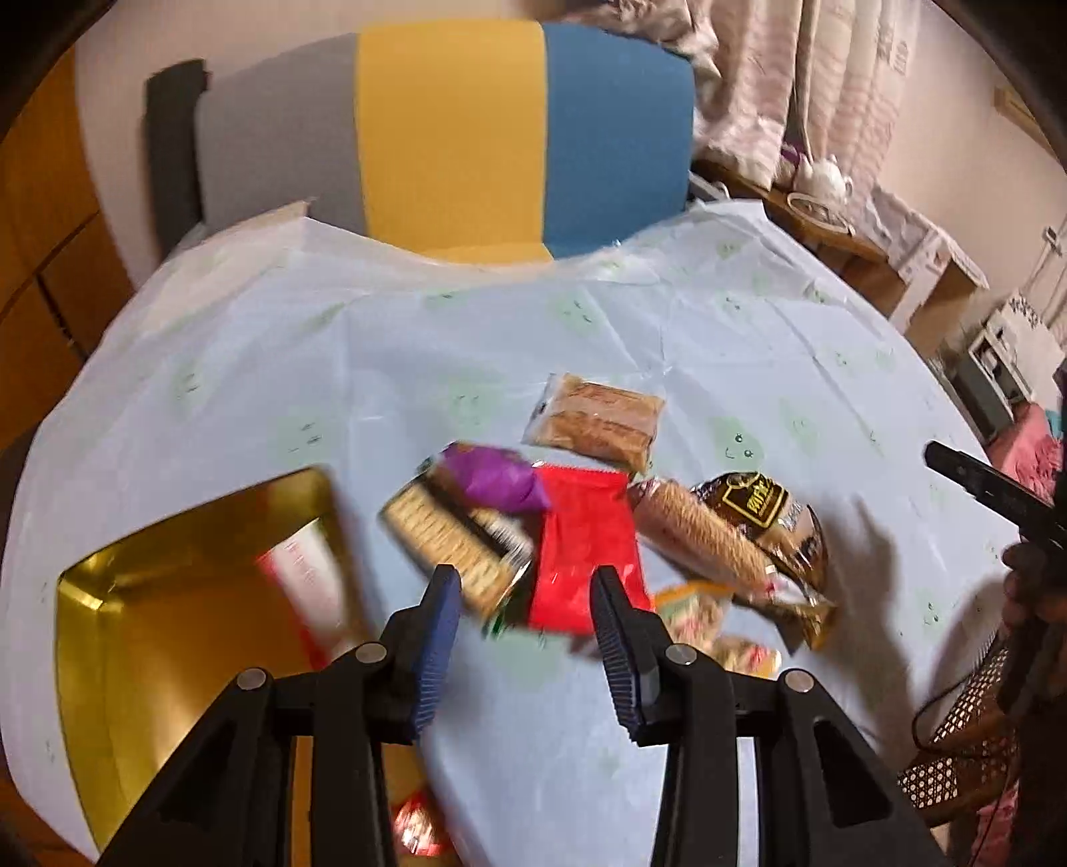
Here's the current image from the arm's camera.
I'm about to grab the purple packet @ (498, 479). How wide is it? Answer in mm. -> About 34 mm
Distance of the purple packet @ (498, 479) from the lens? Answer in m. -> About 0.219 m
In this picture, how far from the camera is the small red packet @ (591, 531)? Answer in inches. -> About 8.9 in
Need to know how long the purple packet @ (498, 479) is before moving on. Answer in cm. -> About 5.8 cm
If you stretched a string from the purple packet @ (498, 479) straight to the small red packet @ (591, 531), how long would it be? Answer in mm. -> About 59 mm
